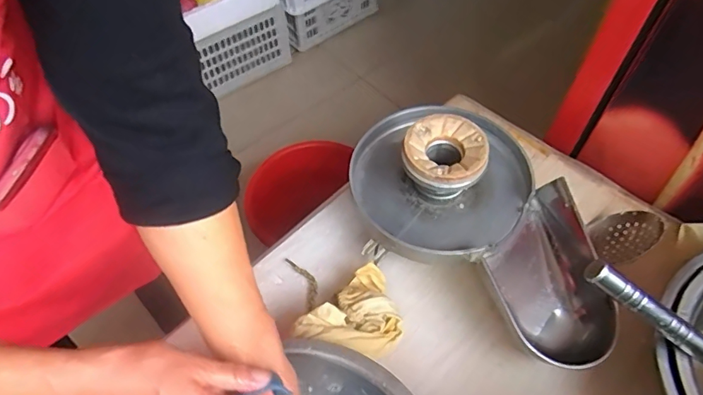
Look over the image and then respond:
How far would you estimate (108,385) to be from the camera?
0.34m

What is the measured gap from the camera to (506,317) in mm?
585

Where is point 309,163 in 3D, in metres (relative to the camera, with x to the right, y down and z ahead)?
(-0.098, -0.080, 1.101)

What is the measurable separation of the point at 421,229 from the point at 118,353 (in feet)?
1.26

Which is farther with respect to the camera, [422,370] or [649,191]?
[649,191]

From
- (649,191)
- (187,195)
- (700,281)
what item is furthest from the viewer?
(649,191)

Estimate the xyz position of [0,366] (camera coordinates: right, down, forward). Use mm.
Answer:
(-235, 114, 318)

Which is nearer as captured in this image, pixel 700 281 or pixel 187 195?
pixel 187 195

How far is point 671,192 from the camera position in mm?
708

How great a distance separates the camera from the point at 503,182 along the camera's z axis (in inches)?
26.23

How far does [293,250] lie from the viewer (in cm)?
66.9

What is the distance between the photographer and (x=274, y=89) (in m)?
1.55

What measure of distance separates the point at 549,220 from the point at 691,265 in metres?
0.17

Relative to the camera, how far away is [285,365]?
0.43 m

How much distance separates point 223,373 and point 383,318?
0.24 metres

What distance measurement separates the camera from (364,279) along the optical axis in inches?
23.77

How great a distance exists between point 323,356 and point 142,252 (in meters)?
0.29

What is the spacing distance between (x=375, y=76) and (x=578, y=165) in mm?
973

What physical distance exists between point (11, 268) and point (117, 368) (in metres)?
0.27

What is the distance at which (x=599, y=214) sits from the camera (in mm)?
717

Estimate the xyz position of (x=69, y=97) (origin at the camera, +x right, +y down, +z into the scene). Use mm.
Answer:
(-173, -61, 291)

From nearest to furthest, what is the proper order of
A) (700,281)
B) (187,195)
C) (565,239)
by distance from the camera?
(187,195) → (700,281) → (565,239)

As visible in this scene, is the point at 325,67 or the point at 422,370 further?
the point at 325,67
